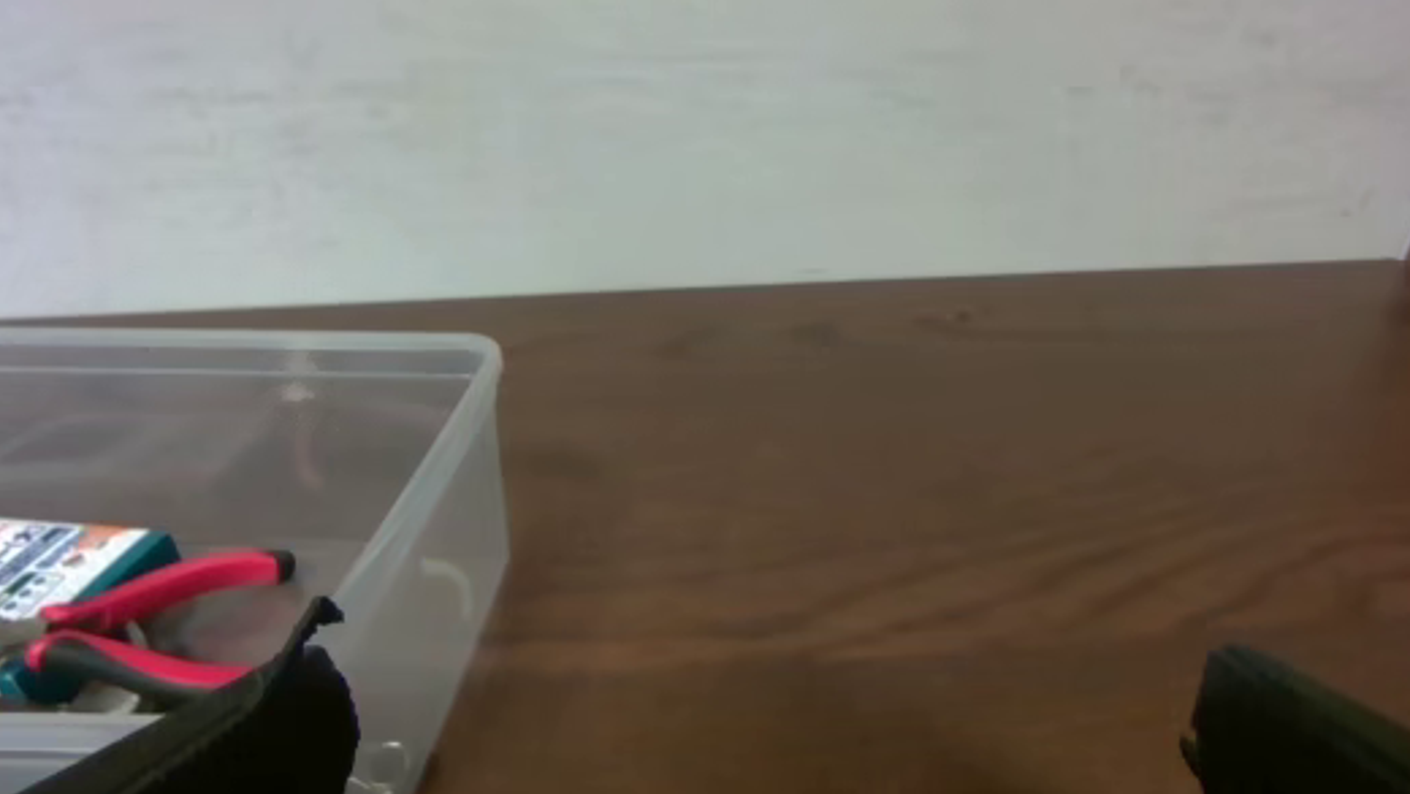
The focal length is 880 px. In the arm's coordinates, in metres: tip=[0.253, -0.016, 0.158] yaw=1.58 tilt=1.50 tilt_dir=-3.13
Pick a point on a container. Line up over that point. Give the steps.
Container: pixel (299, 443)
Spot straight below the gripper: below the image
Gap right in the image ≈ -0.204 m
Gap up in the image ≈ 0.251 m
Image right, in the arm's axes = (cos(yaw), sin(yaw)) = (cos(1.58), sin(1.58)) = (-0.009, 1.000)
Image up, in the arm's axes = (-sin(yaw), cos(yaw)) = (-1.000, -0.009)
Move = gap right × image right + gap up × image up = -0.204 × (-0.009, 1.000) + 0.251 × (-1.000, -0.009) = (-0.249, -0.206) m
Target = tip + move = (0.253, -0.016) + (-0.249, -0.206) = (0.004, -0.222) m
Distance to move = √((-0.249)² + (-0.206)²) = 0.323 m
Lined up to begin with (within 0.02 m)? 0.323 ≥ 0.02, so no
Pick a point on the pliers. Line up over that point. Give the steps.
Pliers: pixel (63, 640)
Spot straight below the gripper: below the image
Gap right in the image ≈ -0.242 m
Gap up in the image ≈ 0.150 m
Image right, in the arm's axes = (cos(yaw), sin(yaw)) = (cos(1.58), sin(1.58)) = (-0.009, 1.000)
Image up, in the arm's axes = (-sin(yaw), cos(yaw)) = (-1.000, -0.009)
Move = gap right × image right + gap up × image up = -0.242 × (-0.009, 1.000) + 0.150 × (-1.000, -0.009) = (-0.148, -0.243) m
Target = tip + move = (0.253, -0.016) + (-0.148, -0.243) = (0.105, -0.259) m
Distance to move = √((-0.148)² + (-0.243)²) = 0.285 m
Lined up to begin with (within 0.02 m)? 0.285 ≥ 0.02, so no
